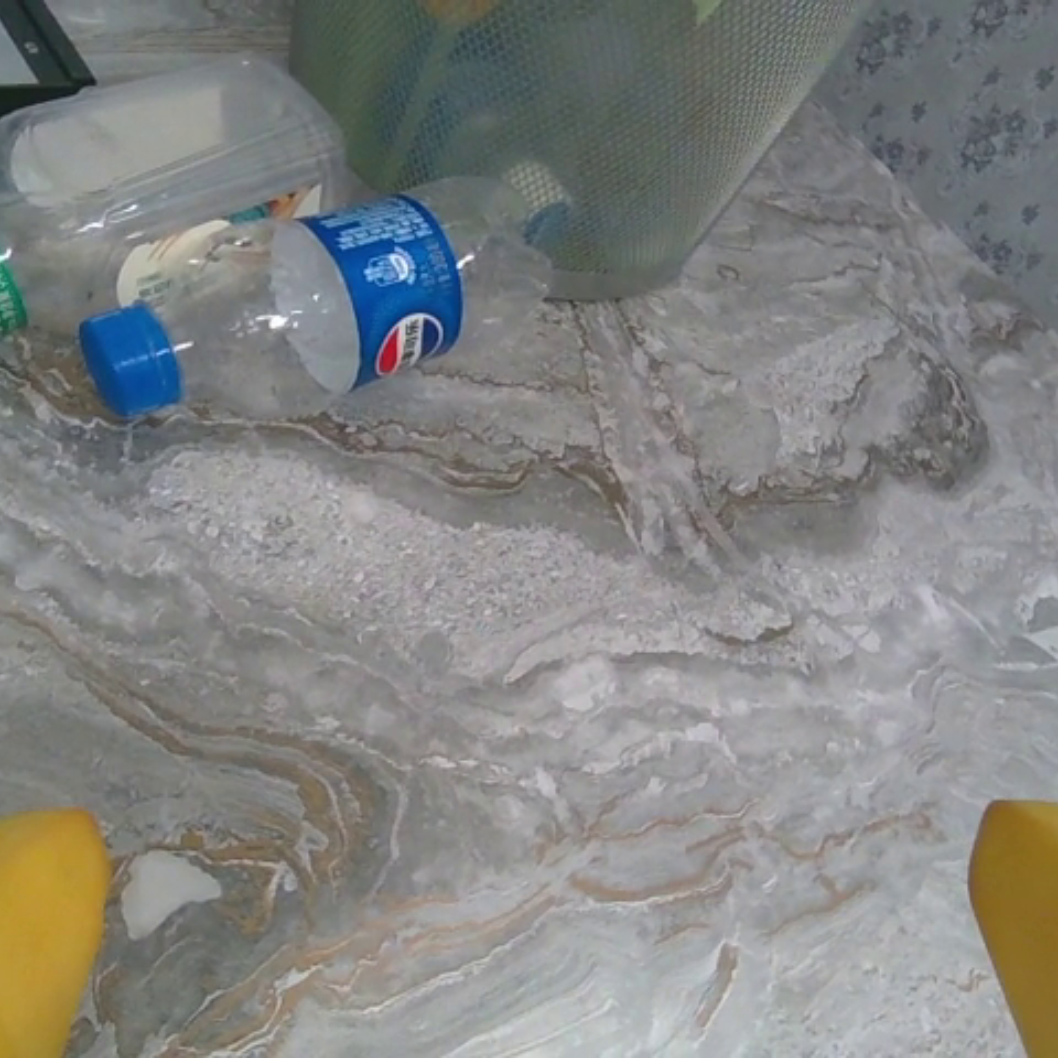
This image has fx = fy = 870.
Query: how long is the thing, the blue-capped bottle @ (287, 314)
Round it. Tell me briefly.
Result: I'd put the blue-capped bottle @ (287, 314) at 6 in.
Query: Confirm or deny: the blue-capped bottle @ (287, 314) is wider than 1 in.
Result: Yes
